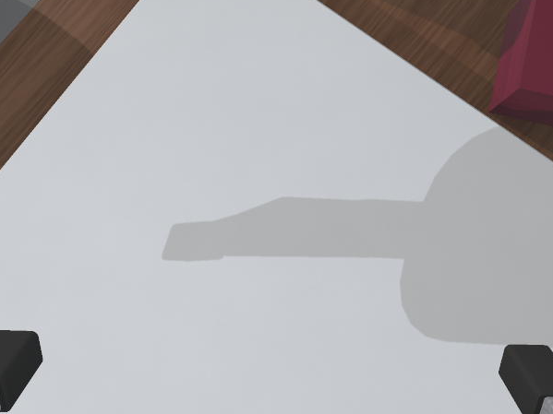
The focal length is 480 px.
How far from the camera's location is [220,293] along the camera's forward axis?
15.7 centimetres

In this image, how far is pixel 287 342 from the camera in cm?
15.4

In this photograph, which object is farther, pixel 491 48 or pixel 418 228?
pixel 491 48

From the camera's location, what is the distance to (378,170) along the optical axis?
16.0 cm

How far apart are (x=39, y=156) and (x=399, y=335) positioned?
0.436 feet

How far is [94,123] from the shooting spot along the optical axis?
16.5cm

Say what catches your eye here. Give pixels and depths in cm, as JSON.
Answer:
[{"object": "box", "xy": [271, 232], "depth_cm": 15.9}]

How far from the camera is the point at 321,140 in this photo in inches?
6.37

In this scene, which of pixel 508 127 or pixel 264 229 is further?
pixel 508 127

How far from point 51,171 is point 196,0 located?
7.7 centimetres

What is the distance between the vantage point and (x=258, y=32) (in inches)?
6.59

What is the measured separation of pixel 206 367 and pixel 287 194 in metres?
0.061

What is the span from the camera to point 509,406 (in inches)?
5.89

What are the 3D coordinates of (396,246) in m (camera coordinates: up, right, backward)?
(-0.013, 0.039, -0.157)

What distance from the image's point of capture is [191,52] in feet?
0.549

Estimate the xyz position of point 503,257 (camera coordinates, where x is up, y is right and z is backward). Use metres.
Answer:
(-0.016, 0.073, -0.155)

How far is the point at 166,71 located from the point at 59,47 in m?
0.058
